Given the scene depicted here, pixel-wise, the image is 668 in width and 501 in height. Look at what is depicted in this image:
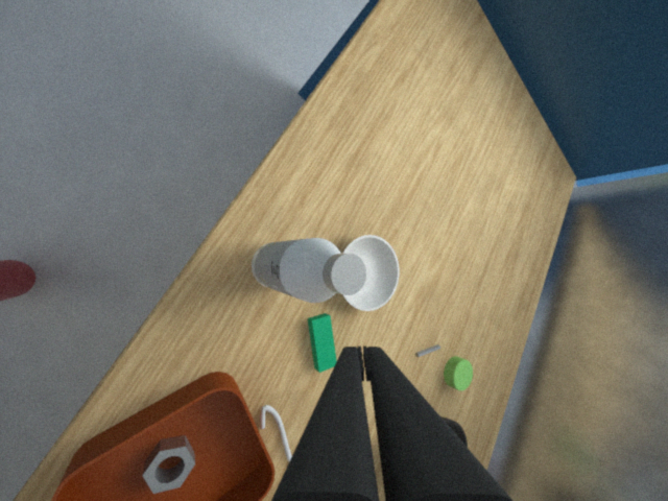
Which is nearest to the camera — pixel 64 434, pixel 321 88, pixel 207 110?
pixel 64 434

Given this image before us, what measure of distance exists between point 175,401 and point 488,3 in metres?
0.84

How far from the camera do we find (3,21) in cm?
66.0

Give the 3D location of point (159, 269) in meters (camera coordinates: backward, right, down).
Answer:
(-0.812, -0.509, 0.056)

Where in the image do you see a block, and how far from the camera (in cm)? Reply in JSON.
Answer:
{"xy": [321, 341], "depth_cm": 36.3}

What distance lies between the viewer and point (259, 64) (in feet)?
3.15

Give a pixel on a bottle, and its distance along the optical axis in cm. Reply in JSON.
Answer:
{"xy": [308, 269], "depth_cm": 21.6}

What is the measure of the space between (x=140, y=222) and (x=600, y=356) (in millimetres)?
1160

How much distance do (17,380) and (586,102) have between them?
1.46 meters

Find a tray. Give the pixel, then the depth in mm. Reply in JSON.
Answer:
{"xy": [208, 434], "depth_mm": 306}

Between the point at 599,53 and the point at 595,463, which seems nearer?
the point at 595,463

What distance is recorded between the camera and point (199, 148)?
0.87 meters

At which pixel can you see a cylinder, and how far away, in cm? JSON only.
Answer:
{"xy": [458, 373], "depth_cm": 48.8}

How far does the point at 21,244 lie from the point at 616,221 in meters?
1.46

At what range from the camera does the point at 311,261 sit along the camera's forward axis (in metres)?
0.22

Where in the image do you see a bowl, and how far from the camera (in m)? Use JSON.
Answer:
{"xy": [377, 272], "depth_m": 0.422}

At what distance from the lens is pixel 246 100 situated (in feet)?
3.08

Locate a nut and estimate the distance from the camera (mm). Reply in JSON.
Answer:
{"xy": [172, 474], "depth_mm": 280}

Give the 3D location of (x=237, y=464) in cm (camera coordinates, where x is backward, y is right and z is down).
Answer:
(-32.1, -11.1, 24.7)

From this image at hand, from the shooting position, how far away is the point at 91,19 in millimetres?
740

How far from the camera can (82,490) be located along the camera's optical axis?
0.833 feet

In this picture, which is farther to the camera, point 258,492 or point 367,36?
point 367,36

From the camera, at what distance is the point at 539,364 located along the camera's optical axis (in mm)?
649
